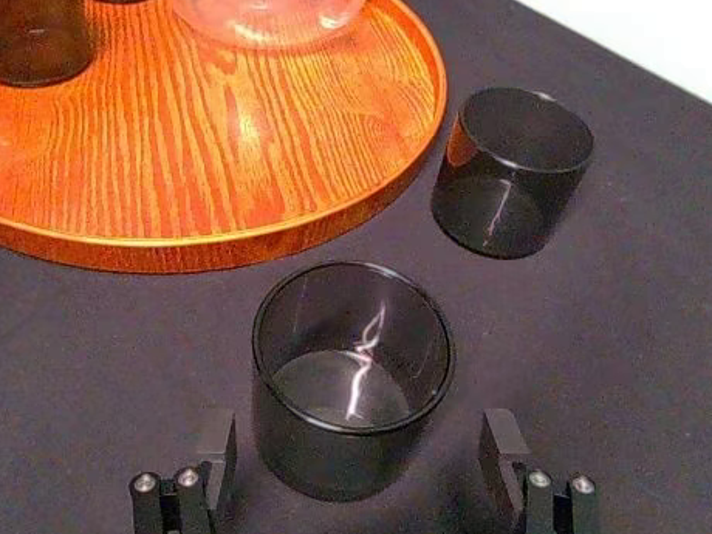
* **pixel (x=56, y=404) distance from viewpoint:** 226 mm
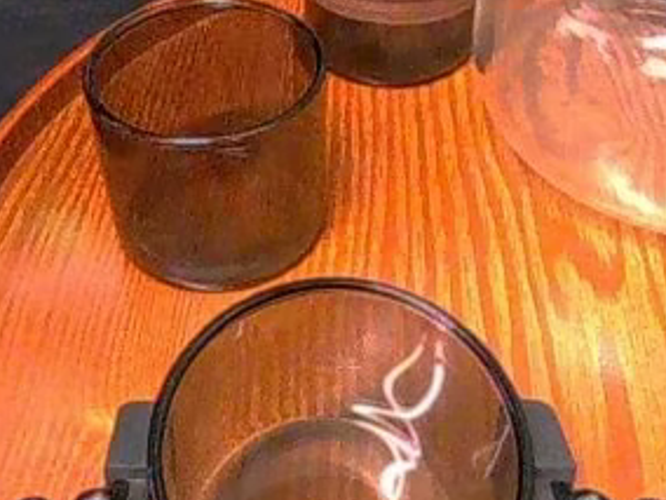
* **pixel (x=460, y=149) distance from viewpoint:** 313 mm
